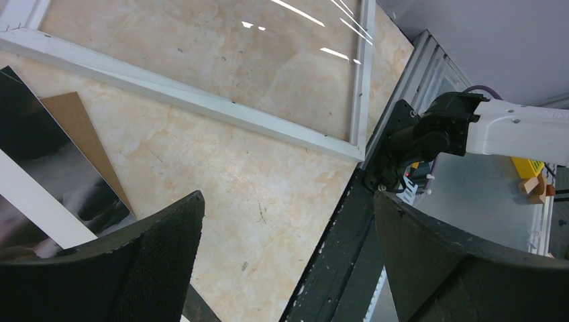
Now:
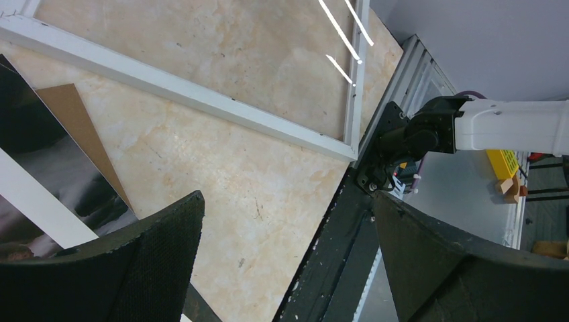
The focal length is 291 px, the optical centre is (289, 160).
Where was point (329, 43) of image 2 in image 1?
[333, 43]
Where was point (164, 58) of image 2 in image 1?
[164, 64]
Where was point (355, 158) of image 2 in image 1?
[362, 159]
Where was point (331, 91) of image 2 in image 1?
[337, 91]
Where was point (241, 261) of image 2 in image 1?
[244, 265]
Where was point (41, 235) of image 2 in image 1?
[46, 238]
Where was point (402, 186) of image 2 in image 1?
[414, 186]
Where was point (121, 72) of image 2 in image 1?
[121, 78]
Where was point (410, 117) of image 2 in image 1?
[421, 115]
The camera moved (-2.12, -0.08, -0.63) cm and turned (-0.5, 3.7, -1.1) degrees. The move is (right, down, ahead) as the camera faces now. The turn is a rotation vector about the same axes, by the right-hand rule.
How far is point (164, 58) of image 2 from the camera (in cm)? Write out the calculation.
Same point in image 1: (164, 64)
Lens distortion: small
Corrected for the turn = (164, 64) rotated by (0.5, -3.7, 1.1) degrees = (143, 56)
Disparity in x = 143 - 164 = -21 px
Pixels from centre = 143 - 289 = -146 px
Depth = (focal length · move right - pixels from centre · move ahead) / disparity = (291 · (-2.12) - (-146) · (-0.63)) / (-21) = (-616.92 - 91.98) / (-21) = -708.9 / (-21) = 33.8 cm
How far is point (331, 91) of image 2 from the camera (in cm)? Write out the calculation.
Same point in image 1: (337, 91)
Lens distortion: small
Corrected for the turn = (337, 91) rotated by (0.5, -3.7, 1.1) degrees = (319, 90)
Disparity in x = 319 - 331 = -12 px
Pixels from centre = 319 - 289 = 30 px
Depth = (focal length · move right - pixels from centre · move ahead) / disparity = (291 · (-2.12) - 30 · (-0.63)) / (-12) = (-616.92 - (-18.9)) / (-12) = -598.02 / (-12) = 49.8 cm
